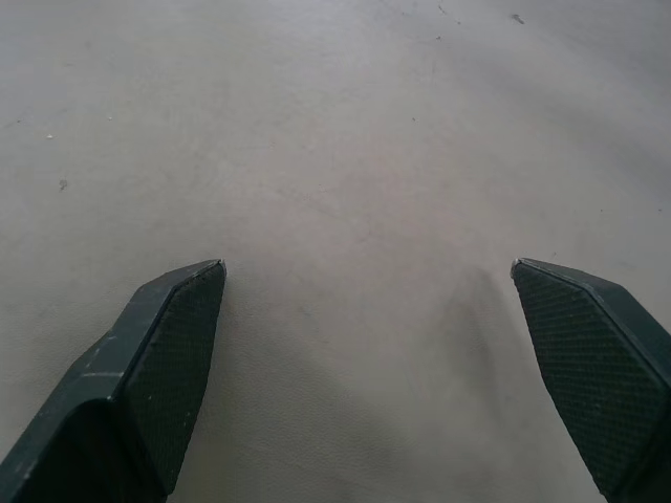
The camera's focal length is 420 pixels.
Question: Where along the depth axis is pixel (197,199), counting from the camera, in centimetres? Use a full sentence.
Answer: Along the camera's viewing axis, pixel (197,199) is 11.4 cm out.

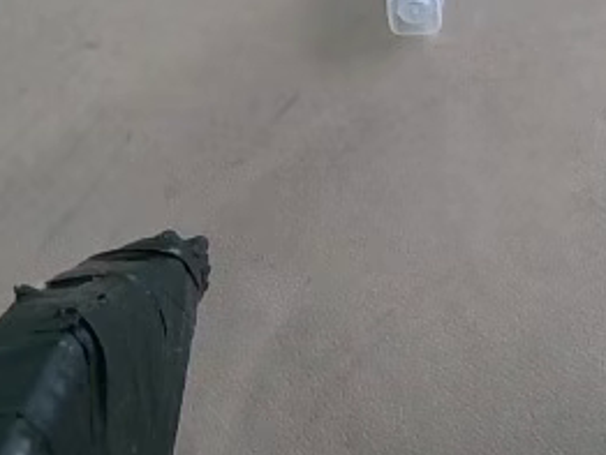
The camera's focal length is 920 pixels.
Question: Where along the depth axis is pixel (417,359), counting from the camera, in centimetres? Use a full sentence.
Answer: Along the camera's viewing axis, pixel (417,359) is 11.5 cm out.

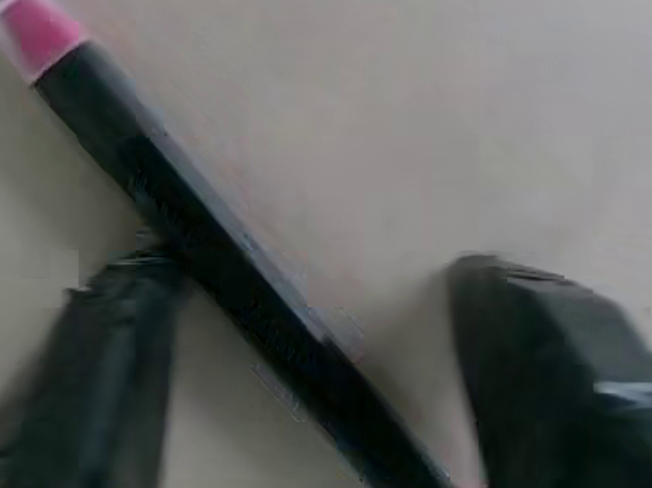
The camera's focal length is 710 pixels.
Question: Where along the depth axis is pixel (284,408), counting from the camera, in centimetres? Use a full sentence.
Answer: Along the camera's viewing axis, pixel (284,408) is 10.0 cm out.

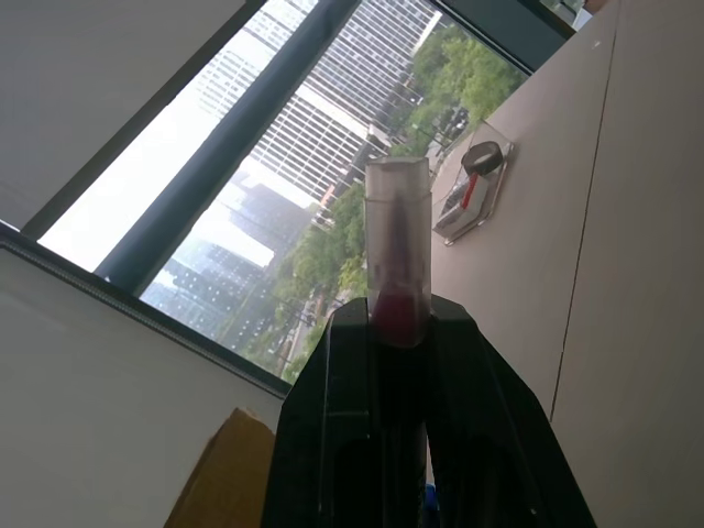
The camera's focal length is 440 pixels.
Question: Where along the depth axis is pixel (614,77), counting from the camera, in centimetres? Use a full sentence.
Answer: Along the camera's viewing axis, pixel (614,77) is 41.3 cm out.

